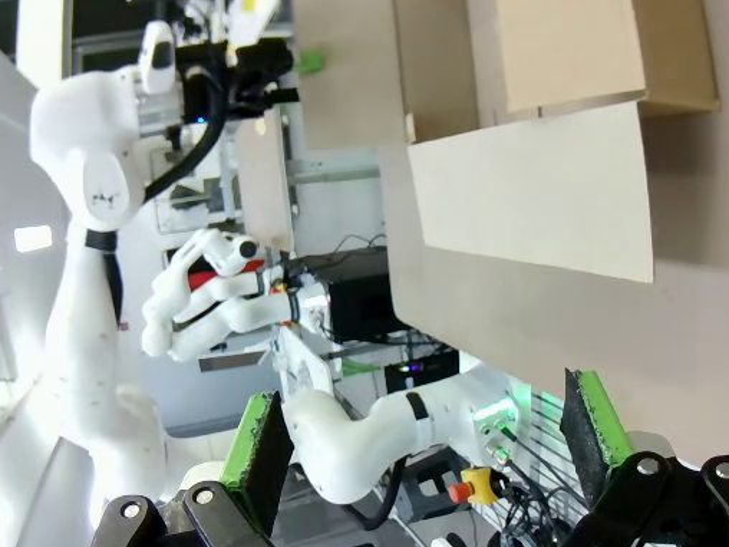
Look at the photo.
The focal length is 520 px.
the spot at pixel 89,7 range from camera:
5408 millimetres
camera distance the spot at pixel 459,23 minus the spot at pixel 629,284:
151 millimetres
sensor-to-spot at pixel 416,352 distance:
2454 millimetres
